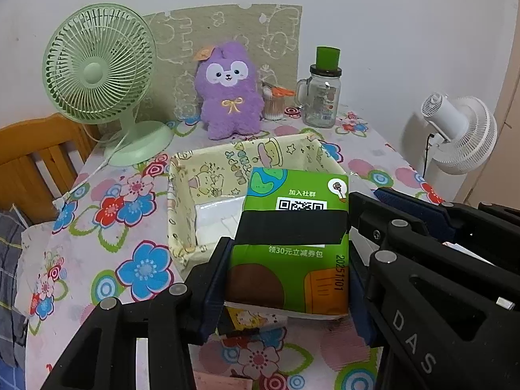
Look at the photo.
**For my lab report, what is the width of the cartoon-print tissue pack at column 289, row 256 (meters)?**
roughly 0.049 meters

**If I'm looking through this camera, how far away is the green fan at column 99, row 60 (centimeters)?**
roughly 26.1 centimeters

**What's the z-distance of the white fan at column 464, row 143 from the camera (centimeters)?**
roughly 62.1 centimeters

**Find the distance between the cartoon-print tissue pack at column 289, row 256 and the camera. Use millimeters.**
roughly 98 millimeters

